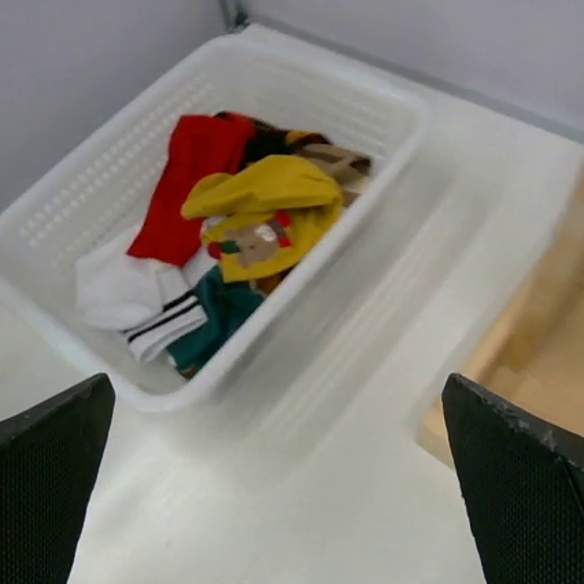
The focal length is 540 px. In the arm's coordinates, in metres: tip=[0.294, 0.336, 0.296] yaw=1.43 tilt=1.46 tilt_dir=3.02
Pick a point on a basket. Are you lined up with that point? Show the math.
Basket: at (92, 198)
Spot straight below the gripper: (339, 558)
Offset right in the image ≈ -0.213 m
Offset up in the image ≈ 0.307 m
Image right, in the arm's axes = (cos(yaw), sin(yaw)) = (cos(1.43), sin(1.43)) = (0.140, 0.990)
Image up, in the arm's axes = (-sin(yaw), cos(yaw)) = (-0.990, 0.140)
Move = offset right × image right + offset up × image up = -0.213 × (0.140, 0.990) + 0.307 × (-0.990, 0.140) = (-0.334, -0.168) m
New position = tip + move = (0.294, 0.336) + (-0.334, -0.168) = (-0.040, 0.168) m
Distance to move = √((-0.334)² + (-0.168)²) = 0.374 m
Lined up (within 0.02 m)? 0.374 ≥ 0.02, so no
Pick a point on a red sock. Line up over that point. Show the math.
Red sock: at (209, 144)
Spot straight below the gripper: (339, 558)
Offset right in the image ≈ -0.101 m
Offset up in the image ≈ 0.353 m
Image right, in the arm's axes = (cos(yaw), sin(yaw)) = (cos(1.43), sin(1.43)) = (0.140, 0.990)
Image up, in the arm's axes = (-sin(yaw), cos(yaw)) = (-0.990, 0.140)
Move = offset right × image right + offset up × image up = -0.101 × (0.140, 0.990) + 0.353 × (-0.990, 0.140) = (-0.364, -0.051) m
New position = tip + move = (0.294, 0.336) + (-0.364, -0.051) = (-0.070, 0.285) m
Distance to move = √((-0.364)² + (-0.051)²) = 0.368 m
Lined up before moving (within 0.02 m)? 0.368 ≥ 0.02, so no
